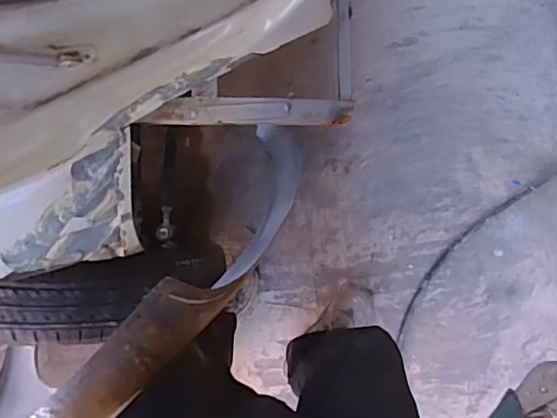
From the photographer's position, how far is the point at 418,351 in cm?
131.3

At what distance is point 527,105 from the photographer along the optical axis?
1.186 meters

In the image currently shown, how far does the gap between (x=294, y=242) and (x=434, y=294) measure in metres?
0.359

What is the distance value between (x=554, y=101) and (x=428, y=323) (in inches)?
23.89

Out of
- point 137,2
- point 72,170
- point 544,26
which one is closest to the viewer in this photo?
point 72,170

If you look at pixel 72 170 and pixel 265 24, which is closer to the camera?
pixel 72 170

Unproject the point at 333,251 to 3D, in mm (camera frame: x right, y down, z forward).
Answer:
(141, 95, 1331)

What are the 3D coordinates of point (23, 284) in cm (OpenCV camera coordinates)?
(-37.0, 10.3, 88.4)

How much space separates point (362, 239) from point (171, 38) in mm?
876

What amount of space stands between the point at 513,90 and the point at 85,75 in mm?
1013

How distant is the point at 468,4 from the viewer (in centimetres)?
121.3

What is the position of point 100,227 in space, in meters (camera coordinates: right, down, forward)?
(-0.146, 0.011, 0.483)

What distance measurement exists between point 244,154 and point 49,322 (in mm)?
585

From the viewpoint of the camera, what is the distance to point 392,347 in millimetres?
894

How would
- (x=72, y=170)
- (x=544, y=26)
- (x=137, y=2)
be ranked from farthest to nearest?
(x=544, y=26) > (x=137, y=2) > (x=72, y=170)

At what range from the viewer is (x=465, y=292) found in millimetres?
1261

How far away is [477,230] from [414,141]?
257mm

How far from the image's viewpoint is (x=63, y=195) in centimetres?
46.2

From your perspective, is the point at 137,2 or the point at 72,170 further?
the point at 137,2

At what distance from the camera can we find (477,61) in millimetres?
1221

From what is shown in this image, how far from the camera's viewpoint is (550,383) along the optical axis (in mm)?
581

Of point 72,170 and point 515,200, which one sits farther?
point 515,200

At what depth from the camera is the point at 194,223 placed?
1411 millimetres
